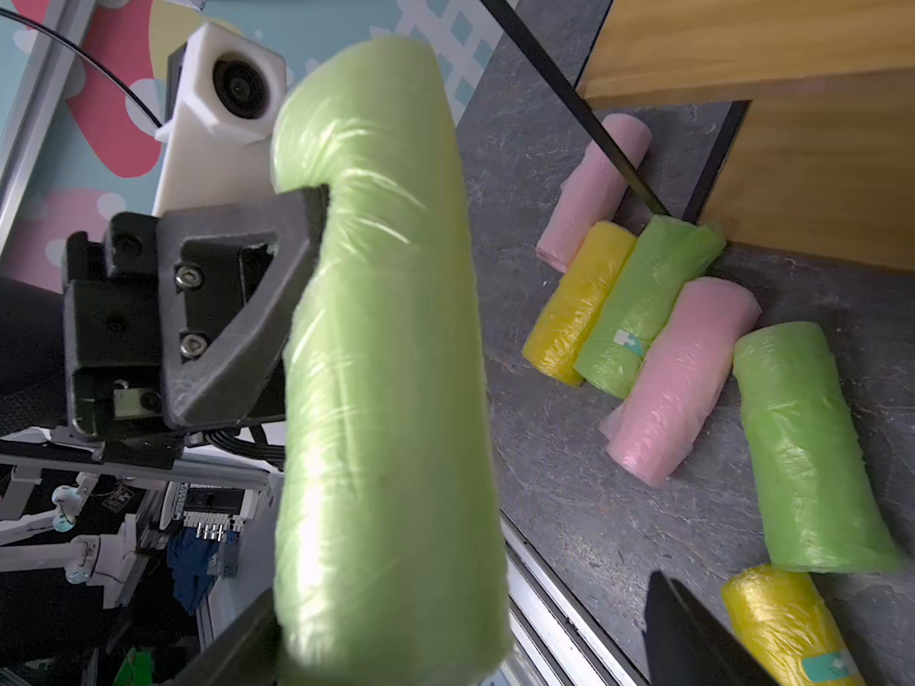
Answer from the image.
side shift to align with the pale pink roll at (593, 187): 0.11 metres right
the lime green plastic roll at (390, 546) horizontal side vs hand: left
TCP lateral offset to the yellow roll at (566, 320): 0.08 metres right
fingers to the yellow roll at (566, 320) forward along the approach axis: 0.31 metres
the pale pink roll at (593, 187) above/below tool axis (wrist cam): 0.04 metres up
